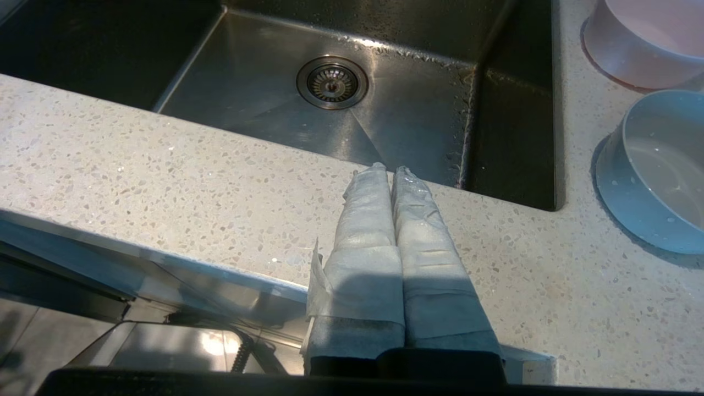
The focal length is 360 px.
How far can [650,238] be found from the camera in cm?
24.0

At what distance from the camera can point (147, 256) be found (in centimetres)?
22.7

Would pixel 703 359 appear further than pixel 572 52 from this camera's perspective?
No

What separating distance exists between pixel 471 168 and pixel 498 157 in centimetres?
10.0

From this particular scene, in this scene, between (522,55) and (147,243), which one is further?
(522,55)

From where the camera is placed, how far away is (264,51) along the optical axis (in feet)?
2.02

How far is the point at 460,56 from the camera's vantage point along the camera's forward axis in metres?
0.62

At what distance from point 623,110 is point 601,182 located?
0.10m

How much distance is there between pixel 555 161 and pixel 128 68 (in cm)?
52.4

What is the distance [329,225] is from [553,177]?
7.41 inches

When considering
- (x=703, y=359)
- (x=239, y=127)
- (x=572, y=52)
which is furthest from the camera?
(x=239, y=127)

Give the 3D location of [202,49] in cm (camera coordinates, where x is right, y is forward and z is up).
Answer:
(-25.9, 60.8, 25.8)

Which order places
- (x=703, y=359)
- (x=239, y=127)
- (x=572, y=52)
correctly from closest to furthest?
1. (x=703, y=359)
2. (x=572, y=52)
3. (x=239, y=127)

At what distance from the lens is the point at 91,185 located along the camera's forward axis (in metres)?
0.23

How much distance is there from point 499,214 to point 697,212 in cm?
15.7

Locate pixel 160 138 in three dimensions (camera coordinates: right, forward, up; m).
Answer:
(-0.138, 0.254, 0.044)

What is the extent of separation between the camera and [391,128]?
0.56 m

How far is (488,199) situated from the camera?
25.7 cm

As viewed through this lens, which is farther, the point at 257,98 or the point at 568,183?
the point at 257,98

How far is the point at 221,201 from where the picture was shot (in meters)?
0.23

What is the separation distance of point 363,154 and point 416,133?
94 millimetres

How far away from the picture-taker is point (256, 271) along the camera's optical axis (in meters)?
0.22

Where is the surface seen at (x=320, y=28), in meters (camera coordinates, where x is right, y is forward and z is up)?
(-0.057, 0.640, 0.311)
